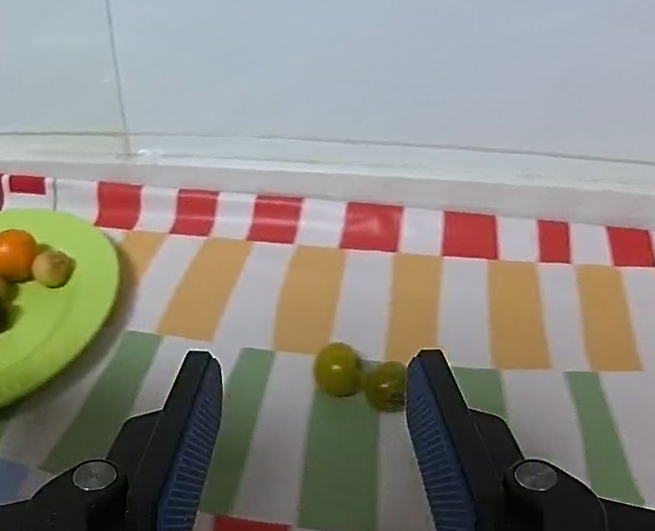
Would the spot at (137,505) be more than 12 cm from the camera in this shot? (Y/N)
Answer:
N
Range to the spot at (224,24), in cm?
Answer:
39.0 cm
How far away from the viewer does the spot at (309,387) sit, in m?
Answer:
0.327 m
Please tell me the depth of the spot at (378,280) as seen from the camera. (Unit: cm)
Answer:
40.4 cm
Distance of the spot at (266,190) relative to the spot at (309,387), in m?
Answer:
0.183 m
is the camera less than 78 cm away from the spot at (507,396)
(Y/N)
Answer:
Y
